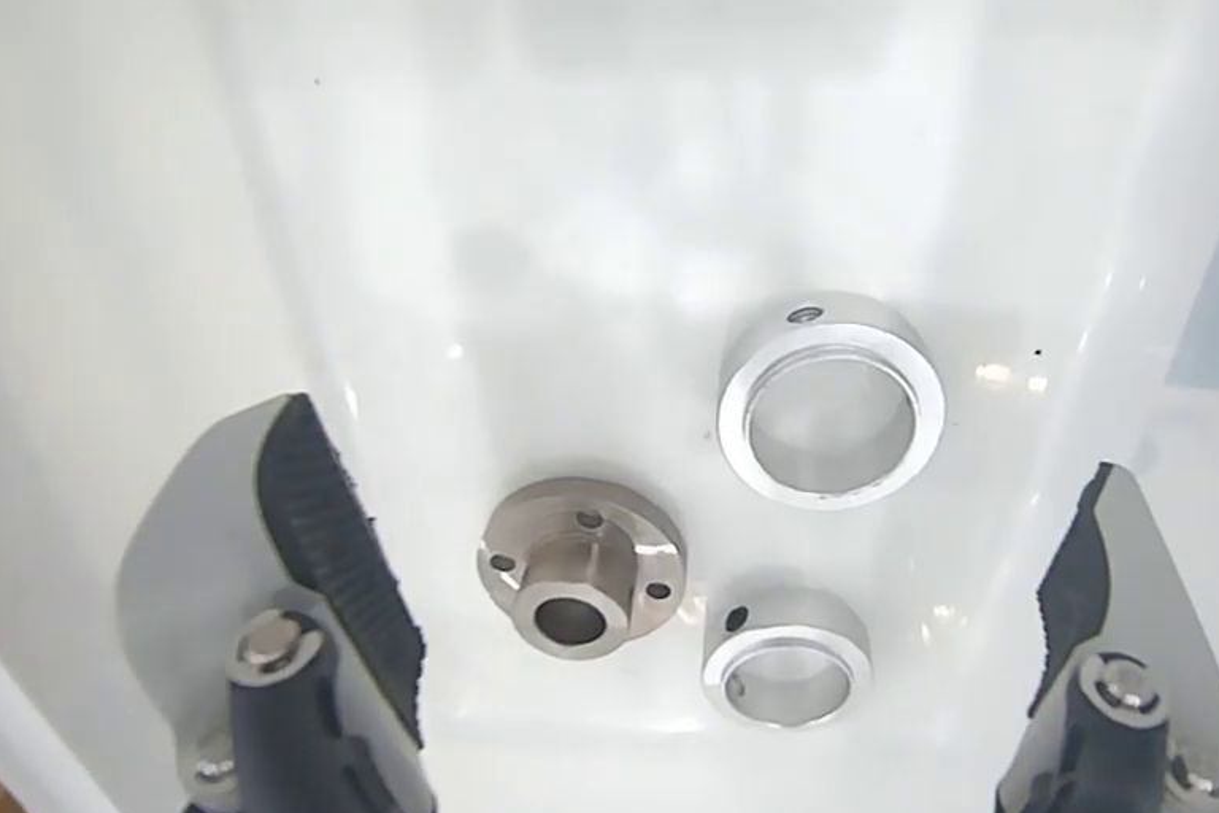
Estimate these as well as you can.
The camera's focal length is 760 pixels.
What's the grasp width for the flanged metal hub at (578, 574) in centimeters? Answer in a sentence. The physical width of the flanged metal hub at (578, 574) comes out to 4.6 centimetres.
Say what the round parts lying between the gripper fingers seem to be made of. They seem to be made of metal.
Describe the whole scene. Three round metal parts lie on a glossy white surface: two silvery rings with holes in their sides and a flanged piece with a raised centre. Two gripper fingers with dark ridged pads reach in from the lower left and lower right.
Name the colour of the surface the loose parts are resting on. Glossy white
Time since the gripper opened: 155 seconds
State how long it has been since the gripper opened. It has been 155 seconds since the gripper opened.
